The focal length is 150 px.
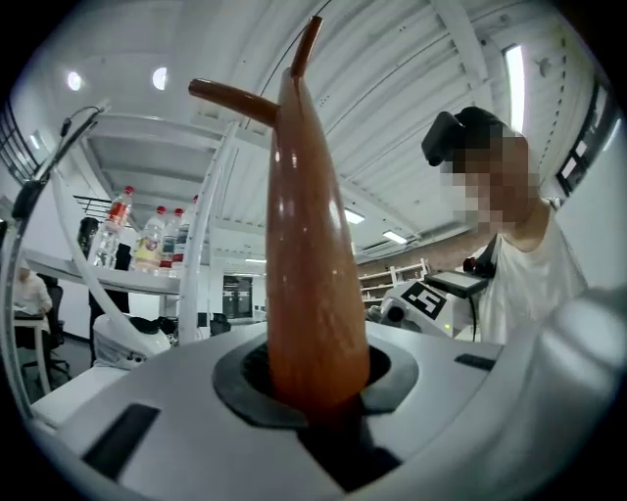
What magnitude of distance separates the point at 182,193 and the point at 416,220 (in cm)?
435.7

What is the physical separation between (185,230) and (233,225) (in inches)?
109.86

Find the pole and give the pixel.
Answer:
[309,294]

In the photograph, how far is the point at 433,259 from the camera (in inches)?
151.22

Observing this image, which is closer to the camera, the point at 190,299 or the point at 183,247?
the point at 190,299

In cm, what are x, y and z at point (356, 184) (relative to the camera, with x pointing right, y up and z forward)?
(65.2, 97.0, 207.5)

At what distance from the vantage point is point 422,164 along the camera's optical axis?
163.2cm

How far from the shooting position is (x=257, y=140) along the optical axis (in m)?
1.151

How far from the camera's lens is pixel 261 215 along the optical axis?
8.796 ft

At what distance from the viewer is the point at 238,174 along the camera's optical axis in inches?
65.19

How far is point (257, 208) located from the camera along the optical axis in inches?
96.39

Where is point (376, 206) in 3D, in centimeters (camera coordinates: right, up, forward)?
(111.5, 73.1, 241.0)

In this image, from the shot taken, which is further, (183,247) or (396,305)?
(183,247)

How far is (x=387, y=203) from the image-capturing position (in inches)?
101.54

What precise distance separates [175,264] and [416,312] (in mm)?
429

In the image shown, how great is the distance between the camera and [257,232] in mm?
3029

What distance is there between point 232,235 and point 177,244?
3312mm

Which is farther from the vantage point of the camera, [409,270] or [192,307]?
[409,270]
